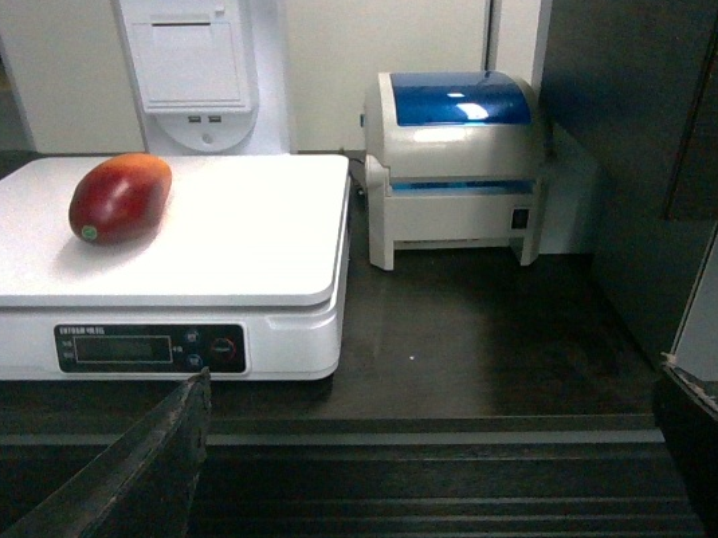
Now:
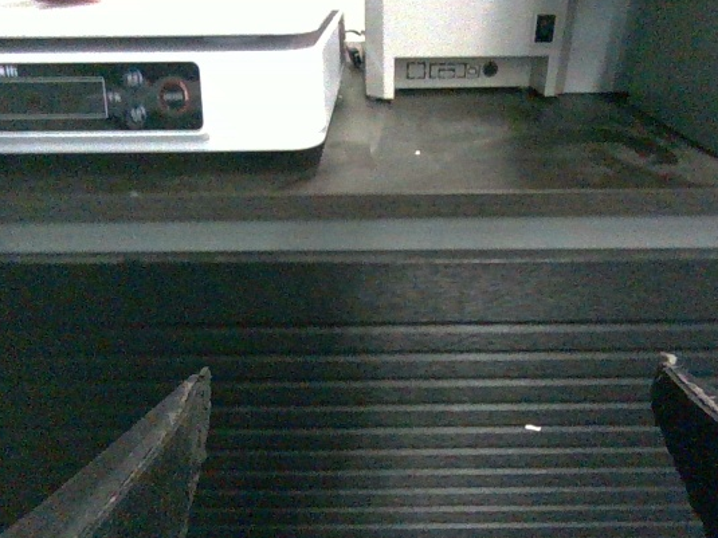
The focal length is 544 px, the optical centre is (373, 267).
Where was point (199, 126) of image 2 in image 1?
[242, 370]
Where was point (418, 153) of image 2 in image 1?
[412, 358]
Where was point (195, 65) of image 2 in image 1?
[240, 326]
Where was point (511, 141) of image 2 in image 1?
[489, 337]
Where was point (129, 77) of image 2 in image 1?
[189, 335]
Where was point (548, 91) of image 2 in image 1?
[524, 262]
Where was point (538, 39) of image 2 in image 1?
[515, 226]
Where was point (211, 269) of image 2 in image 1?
[250, 466]
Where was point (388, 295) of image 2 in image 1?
[388, 481]
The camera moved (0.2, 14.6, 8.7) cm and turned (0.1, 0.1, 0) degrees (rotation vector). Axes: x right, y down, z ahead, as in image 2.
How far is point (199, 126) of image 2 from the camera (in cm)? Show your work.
Match in image 1: (242, 370)
Lens distortion: small
With the camera's turn undone = (242, 370) rotated by (-0.1, -0.1, 0) degrees = (241, 371)
Shift in y = 371 - 126 = 245 px
Pixels from centre = 371 - 267 = 104 px
Depth = (focal length * move down - pixels from centre * move ahead) / shift = (544 * 14.6 - 104 * 8.7) / 245 = (7942.4 - 904.8) / 245 = 7037.6 / 245 = 28.7 cm
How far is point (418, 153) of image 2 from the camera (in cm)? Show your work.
Match in image 1: (412, 358)
Lens distortion: small
With the camera's turn undone = (412, 358) rotated by (-0.1, -0.1, 0) degrees = (411, 359)
Shift in y = 359 - 153 = 206 px
Pixels from centre = 359 - 267 = 92 px
Depth = (focal length * move down - pixels from centre * move ahead) / shift = (544 * 14.6 - 92 * 8.7) / 206 = (7942.4 - 800.4) / 206 = 7142 / 206 = 34.7 cm
